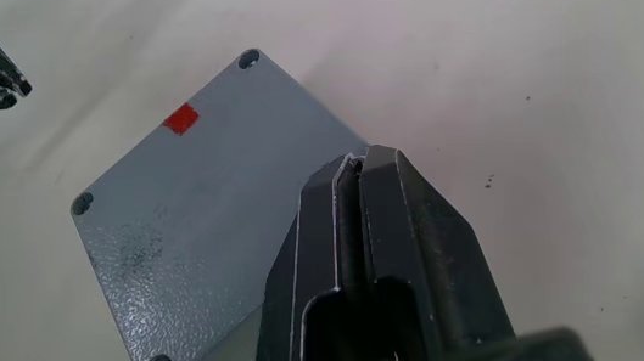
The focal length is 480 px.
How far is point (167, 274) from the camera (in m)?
0.111
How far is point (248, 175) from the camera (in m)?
0.120
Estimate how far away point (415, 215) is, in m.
0.068
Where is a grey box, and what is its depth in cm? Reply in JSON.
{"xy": [184, 225], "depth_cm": 11.6}
